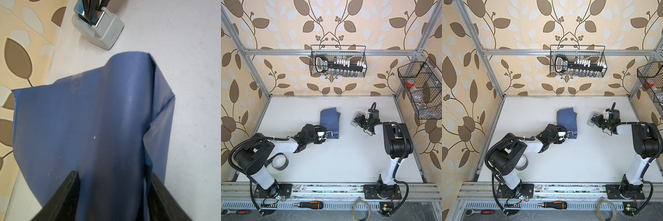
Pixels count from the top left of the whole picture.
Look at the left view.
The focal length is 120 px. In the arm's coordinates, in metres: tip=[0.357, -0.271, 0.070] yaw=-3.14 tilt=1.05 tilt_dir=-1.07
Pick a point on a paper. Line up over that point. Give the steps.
Paper: pixel (90, 124)
Going straight down, the gripper lands at: (113, 181)
Gap right in the picture ≈ -0.011 m
Gap up in the picture ≈ 0.040 m
Picture right, in the arm's axes = (cos(yaw), sin(yaw)) = (cos(-3.14), sin(-3.14)) = (-1.000, -0.002)
Picture up, in the arm's axes = (-sin(yaw), cos(yaw)) = (0.002, -1.000)
Move = gap right × picture right + gap up × picture up = -0.011 × (-1.000, -0.002) + 0.040 × (0.002, -1.000) = (0.011, -0.040) m
Goal = tip + move = (0.357, -0.271) + (0.011, -0.040) = (0.368, -0.311) m
Distance to move = √(0.011² + (-0.040)²) = 0.041 m
Lined up before moving (within 0.02 m)? 0.041 ≥ 0.02, so no
